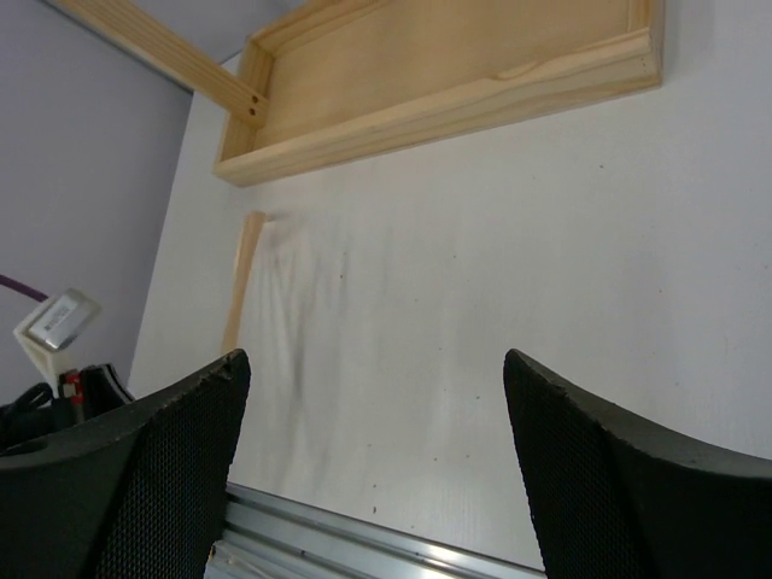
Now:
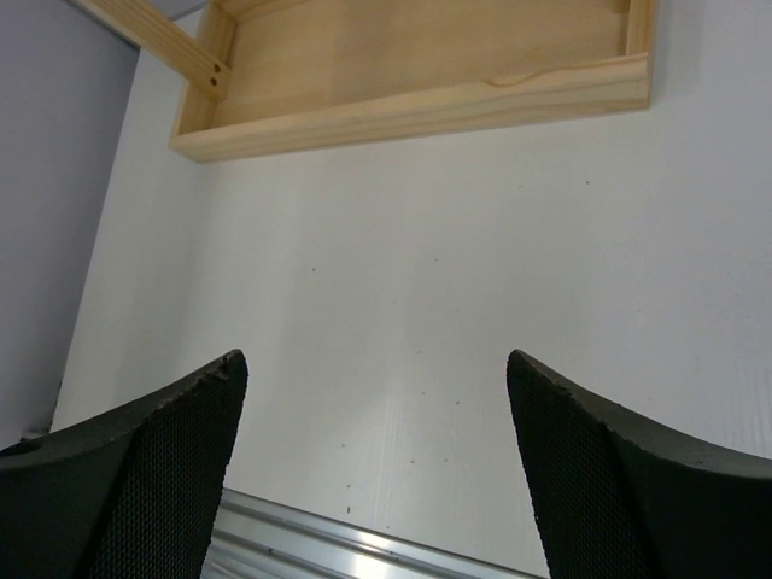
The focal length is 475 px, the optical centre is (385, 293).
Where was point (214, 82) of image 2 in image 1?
[252, 112]
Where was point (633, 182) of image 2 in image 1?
[648, 161]
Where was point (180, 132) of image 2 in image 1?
[222, 159]
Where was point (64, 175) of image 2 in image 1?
[129, 209]
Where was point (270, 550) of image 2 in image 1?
[303, 552]
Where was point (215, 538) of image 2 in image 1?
[250, 540]
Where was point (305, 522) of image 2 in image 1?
[334, 524]
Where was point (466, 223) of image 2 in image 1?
[482, 218]
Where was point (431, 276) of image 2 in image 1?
[450, 273]
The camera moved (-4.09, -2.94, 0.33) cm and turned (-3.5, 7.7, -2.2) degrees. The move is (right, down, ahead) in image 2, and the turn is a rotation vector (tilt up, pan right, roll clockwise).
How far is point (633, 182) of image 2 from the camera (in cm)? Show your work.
Same point in image 1: (648, 161)
Lens distortion: small
Without the rotation = (648, 161) rotated by (3.5, -7.7, 2.2) degrees = (579, 147)
Disparity in x = 579 - 633 = -54 px
Pixels from centre = 579 - 385 = 194 px
Depth = (focal length × move right - pixels from centre × move ahead) / disparity = (475 × (-4.09) - 194 × 0.33) / (-54) = (-1942.75 - 64.02) / (-54) = -2006.77 / (-54) = 37.2 cm
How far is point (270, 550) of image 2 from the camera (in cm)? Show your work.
Same point in image 1: (303, 552)
Lens distortion: small
Without the rotation = (303, 552) rotated by (3.5, -7.7, 2.2) degrees = (229, 519)
Disparity in x = 229 - 270 = -41 px
Pixels from centre = 229 - 385 = -156 px
Depth = (focal length × move right - pixels from centre × move ahead) / disparity = (475 × (-4.09) - (-156) × 0.33) / (-41) = (-1942.75 - (-51.48)) / (-41) = -1891.27 / (-41) = 46.1 cm
